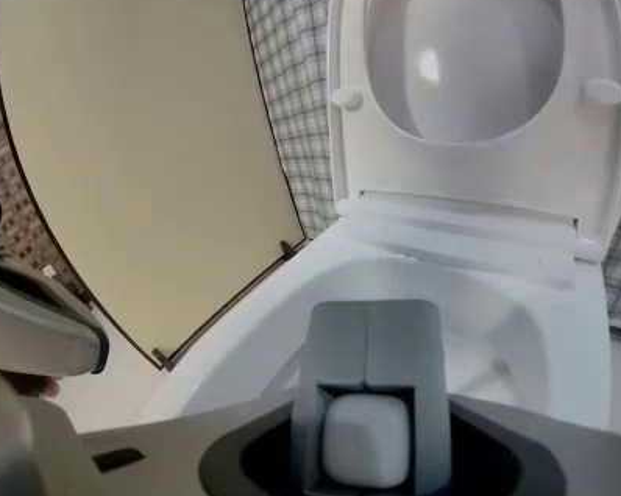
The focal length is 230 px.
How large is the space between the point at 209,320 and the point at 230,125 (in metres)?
0.774

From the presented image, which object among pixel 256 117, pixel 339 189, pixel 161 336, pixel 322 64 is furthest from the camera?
pixel 256 117

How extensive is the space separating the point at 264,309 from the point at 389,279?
0.156m

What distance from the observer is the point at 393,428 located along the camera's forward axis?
54 mm

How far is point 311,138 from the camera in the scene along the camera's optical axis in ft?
2.733

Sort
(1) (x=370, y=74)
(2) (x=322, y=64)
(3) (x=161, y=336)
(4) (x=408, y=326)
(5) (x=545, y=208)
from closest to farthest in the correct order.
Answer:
(4) (x=408, y=326) < (5) (x=545, y=208) < (1) (x=370, y=74) < (2) (x=322, y=64) < (3) (x=161, y=336)

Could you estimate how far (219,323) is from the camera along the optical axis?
0.256 metres

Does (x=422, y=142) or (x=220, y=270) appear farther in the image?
(x=220, y=270)

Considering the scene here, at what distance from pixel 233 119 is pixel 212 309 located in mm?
755

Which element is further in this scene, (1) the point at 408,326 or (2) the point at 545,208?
(2) the point at 545,208

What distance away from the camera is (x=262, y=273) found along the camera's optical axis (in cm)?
111.4

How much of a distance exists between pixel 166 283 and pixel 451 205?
0.919 metres

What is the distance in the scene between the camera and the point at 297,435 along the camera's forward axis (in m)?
0.062

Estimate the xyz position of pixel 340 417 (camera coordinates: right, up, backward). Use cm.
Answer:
(0.7, -5.0, -6.0)

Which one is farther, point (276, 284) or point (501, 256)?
point (276, 284)

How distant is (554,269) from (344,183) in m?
0.311

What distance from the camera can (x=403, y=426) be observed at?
0.054 meters

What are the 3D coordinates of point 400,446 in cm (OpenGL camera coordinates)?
(2.3, -5.8, -5.1)

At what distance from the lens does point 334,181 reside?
0.372 m

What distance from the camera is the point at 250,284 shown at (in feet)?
3.532

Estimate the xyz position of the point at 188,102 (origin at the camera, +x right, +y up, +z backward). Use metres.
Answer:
(-0.461, 0.518, -0.790)

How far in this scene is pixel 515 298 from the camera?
15.8 cm

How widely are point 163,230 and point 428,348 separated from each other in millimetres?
939
